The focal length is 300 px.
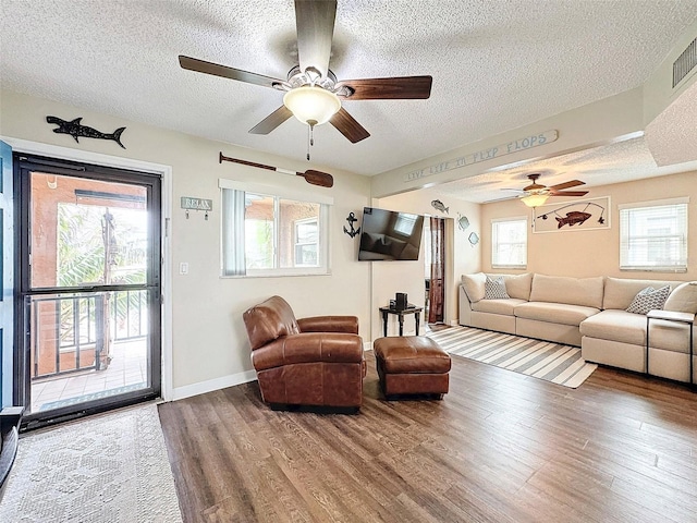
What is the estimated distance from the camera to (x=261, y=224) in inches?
139

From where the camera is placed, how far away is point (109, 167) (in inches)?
106

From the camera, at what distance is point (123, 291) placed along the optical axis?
282cm

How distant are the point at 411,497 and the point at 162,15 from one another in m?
2.90

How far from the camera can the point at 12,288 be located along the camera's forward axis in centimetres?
228

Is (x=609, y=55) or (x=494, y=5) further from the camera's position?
(x=609, y=55)

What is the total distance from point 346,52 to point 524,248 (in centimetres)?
561

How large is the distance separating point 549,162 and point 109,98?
15.2 feet

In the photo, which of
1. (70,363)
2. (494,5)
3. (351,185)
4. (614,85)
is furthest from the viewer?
(351,185)

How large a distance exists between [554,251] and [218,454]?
6.03 meters

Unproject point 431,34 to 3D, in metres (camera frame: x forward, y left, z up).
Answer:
(1.64, -0.46, 1.24)

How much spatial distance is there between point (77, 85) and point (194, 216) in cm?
126

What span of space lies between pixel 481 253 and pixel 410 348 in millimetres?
4507

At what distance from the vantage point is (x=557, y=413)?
2639 millimetres

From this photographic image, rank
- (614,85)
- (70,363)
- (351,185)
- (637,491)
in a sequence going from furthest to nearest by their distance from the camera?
(351,185) > (70,363) > (614,85) > (637,491)

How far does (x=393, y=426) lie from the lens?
7.96 feet

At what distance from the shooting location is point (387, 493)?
68.0 inches

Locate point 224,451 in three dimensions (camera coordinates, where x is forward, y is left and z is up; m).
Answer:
(2.11, 0.87, -1.34)

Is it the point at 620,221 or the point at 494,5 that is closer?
the point at 494,5

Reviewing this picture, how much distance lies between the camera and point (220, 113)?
8.40 feet

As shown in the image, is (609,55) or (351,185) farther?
(351,185)

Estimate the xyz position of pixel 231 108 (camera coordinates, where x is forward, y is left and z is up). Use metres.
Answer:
(2.46, 0.96, 1.26)

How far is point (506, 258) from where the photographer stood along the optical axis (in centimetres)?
628
